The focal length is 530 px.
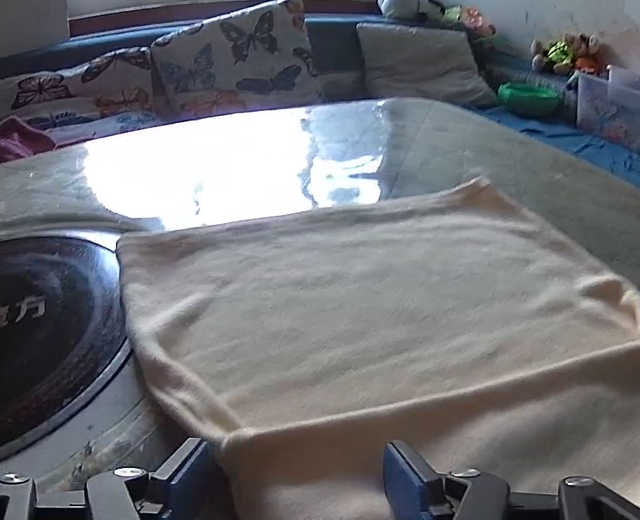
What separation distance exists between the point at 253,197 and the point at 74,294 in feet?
0.533

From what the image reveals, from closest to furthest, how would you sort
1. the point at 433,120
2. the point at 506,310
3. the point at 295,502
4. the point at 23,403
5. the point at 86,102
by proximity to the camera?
the point at 295,502 → the point at 23,403 → the point at 506,310 → the point at 433,120 → the point at 86,102

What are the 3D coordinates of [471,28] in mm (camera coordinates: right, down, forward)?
(758, -1174, 2357)

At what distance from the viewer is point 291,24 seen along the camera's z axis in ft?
6.134

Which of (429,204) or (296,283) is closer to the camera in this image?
(296,283)

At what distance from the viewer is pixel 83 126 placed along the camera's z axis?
151.3cm

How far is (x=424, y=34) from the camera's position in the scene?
2.132 m

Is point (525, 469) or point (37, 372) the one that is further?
point (37, 372)

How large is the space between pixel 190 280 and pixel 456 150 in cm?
34.9

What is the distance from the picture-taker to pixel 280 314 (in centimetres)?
25.6

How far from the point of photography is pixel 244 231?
33.1 cm

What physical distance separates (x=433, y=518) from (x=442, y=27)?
253.1 cm

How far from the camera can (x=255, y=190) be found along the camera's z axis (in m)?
0.411

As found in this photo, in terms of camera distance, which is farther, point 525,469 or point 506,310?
point 506,310

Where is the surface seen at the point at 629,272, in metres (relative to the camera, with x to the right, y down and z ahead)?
(0.217, 0.002, 0.320)

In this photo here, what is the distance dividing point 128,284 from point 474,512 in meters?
0.236

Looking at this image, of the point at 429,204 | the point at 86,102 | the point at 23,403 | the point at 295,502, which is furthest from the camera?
the point at 86,102

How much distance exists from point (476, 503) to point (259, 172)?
15.24 inches

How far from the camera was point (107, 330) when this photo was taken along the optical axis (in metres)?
0.257

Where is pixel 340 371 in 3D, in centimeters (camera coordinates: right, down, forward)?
(0.9, 4.8, 22.2)

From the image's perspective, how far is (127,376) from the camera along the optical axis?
22.8cm

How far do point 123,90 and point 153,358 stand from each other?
1667 millimetres

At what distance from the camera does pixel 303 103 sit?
193.0 cm
